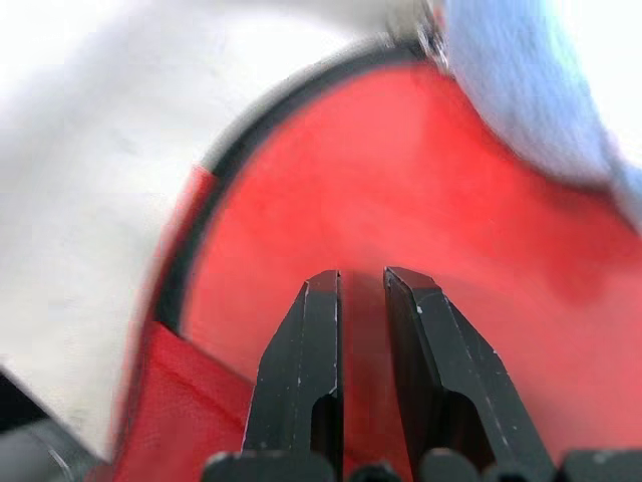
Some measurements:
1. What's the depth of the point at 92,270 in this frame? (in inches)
Looks like 4.9 inches.
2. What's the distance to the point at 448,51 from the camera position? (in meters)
Looks like 0.106 meters.
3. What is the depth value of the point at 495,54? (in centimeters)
It's 9.8 centimeters away.
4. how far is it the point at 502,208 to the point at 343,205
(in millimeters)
About 45 millimeters.
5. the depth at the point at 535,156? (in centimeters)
It's roughly 10.9 centimeters from the lens.
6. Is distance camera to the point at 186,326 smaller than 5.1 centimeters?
Nope
